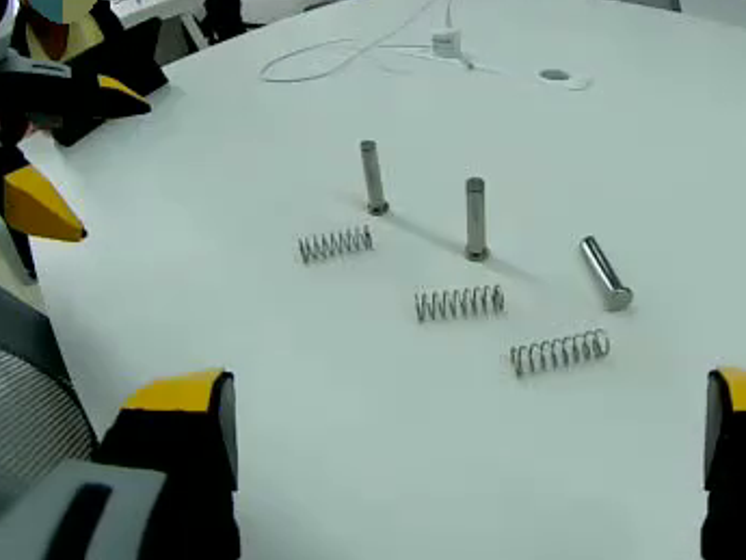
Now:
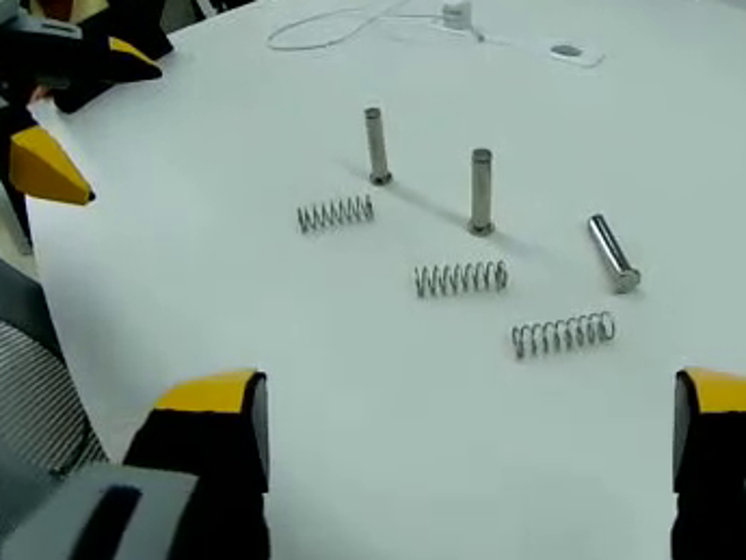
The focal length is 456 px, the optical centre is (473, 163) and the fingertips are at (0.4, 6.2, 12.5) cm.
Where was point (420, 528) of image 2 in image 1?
[423, 541]
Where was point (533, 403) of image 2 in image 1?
[531, 421]
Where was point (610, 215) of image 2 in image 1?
[602, 236]
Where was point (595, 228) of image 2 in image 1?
[587, 250]
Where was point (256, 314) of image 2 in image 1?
[256, 340]
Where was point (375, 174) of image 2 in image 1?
[372, 204]
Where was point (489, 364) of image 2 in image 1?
[488, 384]
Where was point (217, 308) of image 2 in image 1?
[218, 336]
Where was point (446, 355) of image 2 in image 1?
[447, 376]
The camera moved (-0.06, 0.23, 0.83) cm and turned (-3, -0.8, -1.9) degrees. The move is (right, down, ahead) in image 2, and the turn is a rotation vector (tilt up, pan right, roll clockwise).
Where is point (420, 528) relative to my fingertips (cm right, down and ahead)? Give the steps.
Match in image 1: (423, 541)
Lens distortion: too large to triangulate
Depth by eye ≈ 13.9 cm
Right of the camera ≈ -2.1 cm
Down from the camera ≈ 14.7 cm
Offset = (right, down, depth) − fingertips = (-2.1, 14.7, 13.9) − (0.4, 6.2, 12.5) = (-2.5, 8.5, 1.4) cm
If I closed now, would that point be between the fingertips? no
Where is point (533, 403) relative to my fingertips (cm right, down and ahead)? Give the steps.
Match in image 1: (531, 421)
Lens distortion: too large to triangulate
Depth by eye ≈ 19.1 cm
Right of the camera ≈ 2.8 cm
Down from the camera ≈ 11.2 cm
Offset = (right, down, depth) − fingertips = (2.8, 11.2, 19.1) − (0.4, 6.2, 12.5) = (2.4, 5.0, 6.6) cm
If I closed now, would that point be between the fingertips? no
